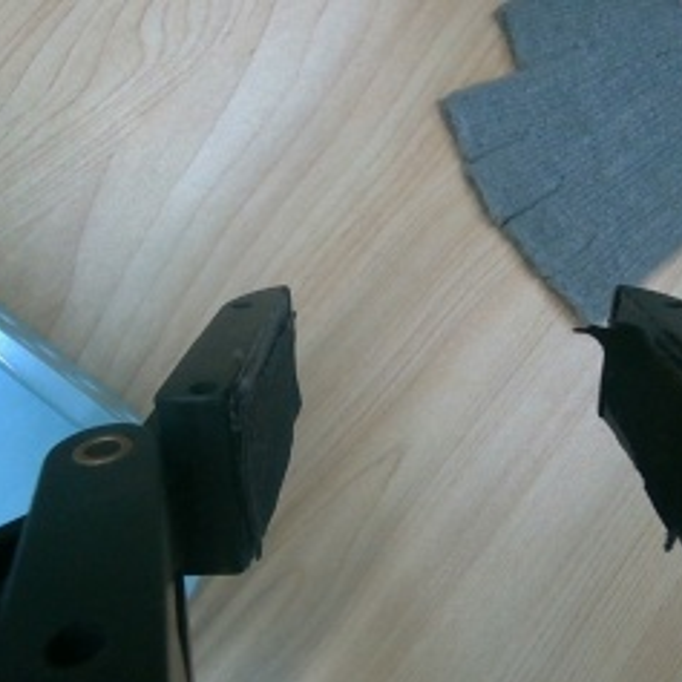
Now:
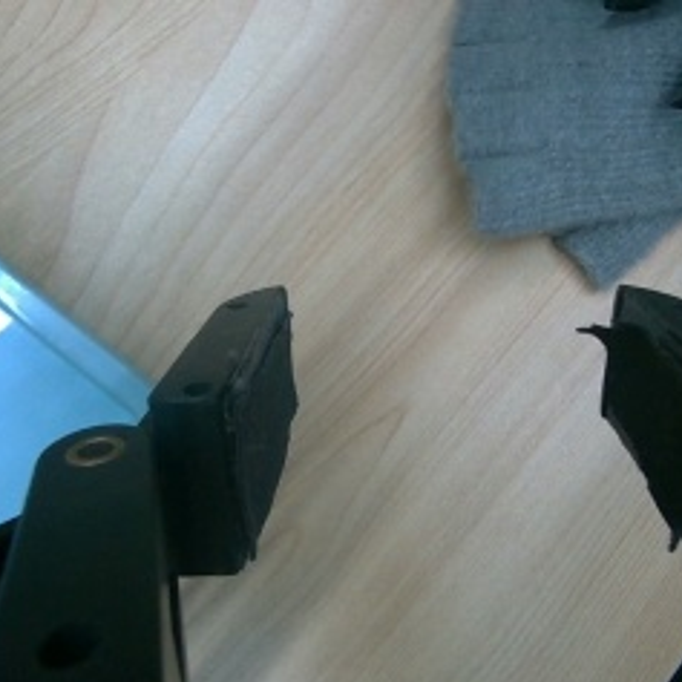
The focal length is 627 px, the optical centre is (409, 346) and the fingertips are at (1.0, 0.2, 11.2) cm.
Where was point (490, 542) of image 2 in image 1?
[489, 578]
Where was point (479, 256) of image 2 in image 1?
[472, 299]
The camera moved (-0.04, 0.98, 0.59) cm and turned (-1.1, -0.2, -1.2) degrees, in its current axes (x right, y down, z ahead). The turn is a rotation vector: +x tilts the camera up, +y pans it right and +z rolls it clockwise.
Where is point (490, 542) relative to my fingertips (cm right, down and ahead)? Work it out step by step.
Match in image 1: (489, 578)
Lens distortion: small
Without the rotation = (489, 578) rotated by (1.1, 0.2, 1.2) degrees = (486, 566)
Disparity in y = 566 − 542 = 24 px
Pixels from centre = 566 − 346 = 220 px
Depth = (focal length × move down − pixels from centre × move ahead) ÷ disparity = (627 × 0.98 − 220 × 0.59) ÷ 24 = (614.46 − 129.8) ÷ 24 = 484.66 ÷ 24 = 20.2 cm
Right of the camera = (x − centre x) × depth ÷ focal length = (490 − 409) × 20.2 ÷ 627 = 2.6 cm
Down from the camera = (y − centre y) × depth ÷ focal length = (542 − 346) × 20.2 ÷ 627 = 6.3 cm
Offset = (right, down, depth) − fingertips = (2.6, 6.3, 20.2) − (1.0, 0.2, 11.2) = (1.6, 6.1, 9.0) cm
Between the fingers? no
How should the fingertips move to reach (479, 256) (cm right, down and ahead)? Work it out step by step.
Match in image 1: (472, 299)
Lens distortion: small
Without the rotation = (472, 299) rotated by (1.1, 0.2, 1.2) degrees = (475, 288)
Disparity in y = 288 − 256 = 32 px
Pixels from centre = 288 − 346 = -58 px
Depth = (focal length × move down − pixels from centre × move ahead) ÷ disparity = (627 × 0.98 − (-58) × 0.59) ÷ 32 = (614.46 − (-34.22)) ÷ 32 = 648.68 ÷ 32 = 20.3 cm
Right of the camera = (x − centre x) × depth ÷ focal length = (479 − 409) × 20.3 ÷ 627 = 2.3 cm
Down from the camera = (y − centre y) × depth ÷ focal length = (256 − 346) × 20.3 ÷ 627 = -2.9 cm
Offset = (right, down, depth) − fingertips = (2.3, -2.9, 20.3) − (1.0, 0.2, 11.2) = (1.3, -3.1, 9.1) cm
Between the fingers? no
